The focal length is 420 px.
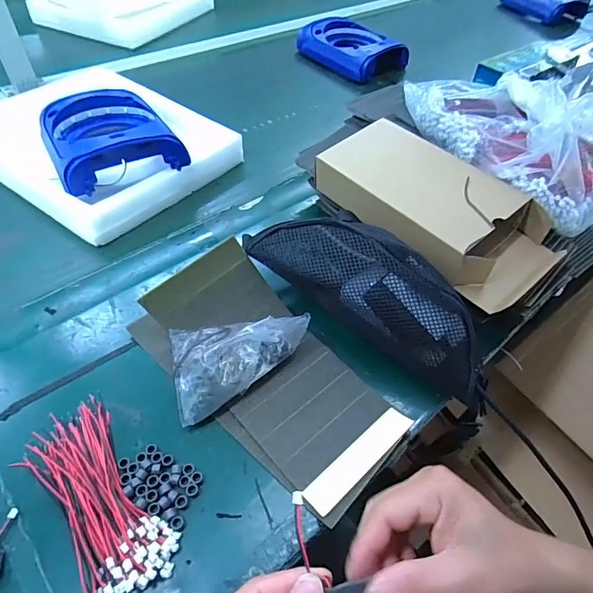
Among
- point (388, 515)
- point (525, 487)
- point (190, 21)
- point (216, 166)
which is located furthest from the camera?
point (190, 21)

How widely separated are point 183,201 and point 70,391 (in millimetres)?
332

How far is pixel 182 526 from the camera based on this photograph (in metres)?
0.34

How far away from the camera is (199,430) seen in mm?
400

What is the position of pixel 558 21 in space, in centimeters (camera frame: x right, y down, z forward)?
(71.5, -75.0, 114.5)

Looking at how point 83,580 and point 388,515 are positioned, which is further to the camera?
point 83,580

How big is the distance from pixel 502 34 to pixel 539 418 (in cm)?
111.1

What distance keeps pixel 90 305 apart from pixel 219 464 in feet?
0.82

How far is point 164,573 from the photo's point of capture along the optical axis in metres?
0.32

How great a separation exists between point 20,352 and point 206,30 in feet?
3.30

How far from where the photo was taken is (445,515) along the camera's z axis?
0.23 meters

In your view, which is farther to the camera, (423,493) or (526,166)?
(526,166)

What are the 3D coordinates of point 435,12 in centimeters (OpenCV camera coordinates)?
(41.1, -83.8, 125.6)

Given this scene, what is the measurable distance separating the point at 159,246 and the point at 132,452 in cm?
27.5

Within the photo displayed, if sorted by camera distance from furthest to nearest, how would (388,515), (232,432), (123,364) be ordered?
(123,364), (232,432), (388,515)

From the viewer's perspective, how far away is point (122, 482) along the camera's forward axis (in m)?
0.36

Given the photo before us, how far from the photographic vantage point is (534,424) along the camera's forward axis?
0.78 m

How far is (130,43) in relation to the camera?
0.96 metres

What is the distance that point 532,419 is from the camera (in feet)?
2.55

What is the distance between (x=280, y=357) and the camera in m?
0.43

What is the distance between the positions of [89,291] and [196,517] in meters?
0.30

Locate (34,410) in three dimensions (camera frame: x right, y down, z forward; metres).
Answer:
(-0.251, 0.109, 0.409)

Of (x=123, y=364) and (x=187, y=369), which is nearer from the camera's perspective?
(x=187, y=369)
